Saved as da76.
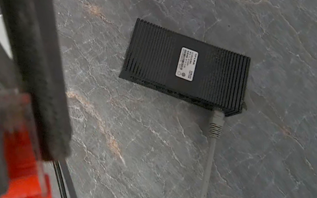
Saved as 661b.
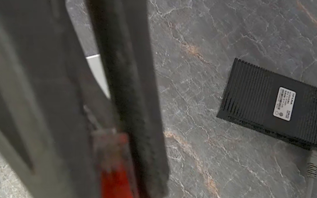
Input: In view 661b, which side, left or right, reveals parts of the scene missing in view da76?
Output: left
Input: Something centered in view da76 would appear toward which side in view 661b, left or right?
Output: right
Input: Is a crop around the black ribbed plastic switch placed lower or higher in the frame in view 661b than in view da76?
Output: lower
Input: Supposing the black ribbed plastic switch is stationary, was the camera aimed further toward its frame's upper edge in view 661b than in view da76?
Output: yes
